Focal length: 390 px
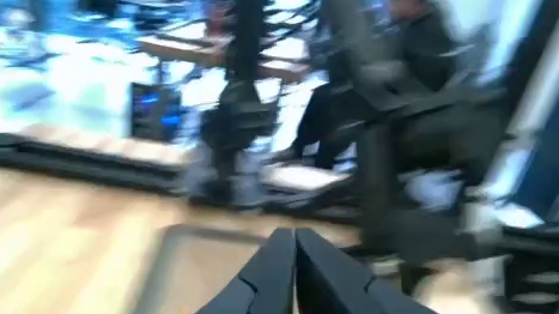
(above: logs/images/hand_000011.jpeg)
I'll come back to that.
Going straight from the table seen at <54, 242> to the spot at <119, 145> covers 276 millimetres.
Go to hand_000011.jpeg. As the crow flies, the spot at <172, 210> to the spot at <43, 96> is 3388 millimetres.
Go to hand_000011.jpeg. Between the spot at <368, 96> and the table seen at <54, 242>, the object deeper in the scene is the table seen at <54, 242>.
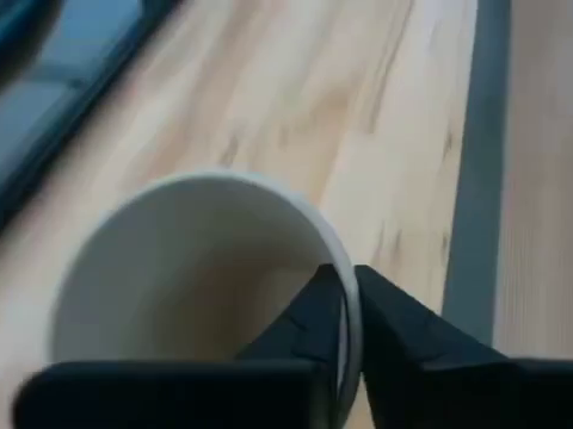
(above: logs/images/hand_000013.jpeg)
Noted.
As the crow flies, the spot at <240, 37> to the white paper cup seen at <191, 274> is 300 millimetres.
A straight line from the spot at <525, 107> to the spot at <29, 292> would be 364 millimetres long.
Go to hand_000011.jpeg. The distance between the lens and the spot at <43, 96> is 3287 millimetres.
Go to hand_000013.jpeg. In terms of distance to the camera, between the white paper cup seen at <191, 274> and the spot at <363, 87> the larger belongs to the spot at <363, 87>.
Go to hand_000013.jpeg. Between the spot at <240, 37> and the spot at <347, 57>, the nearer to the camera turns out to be the spot at <347, 57>.
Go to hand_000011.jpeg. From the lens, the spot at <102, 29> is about 3977 millimetres away.
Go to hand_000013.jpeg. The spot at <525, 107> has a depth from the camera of 253 millimetres.
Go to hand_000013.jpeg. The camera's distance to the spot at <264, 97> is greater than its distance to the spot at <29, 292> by 46 millimetres.
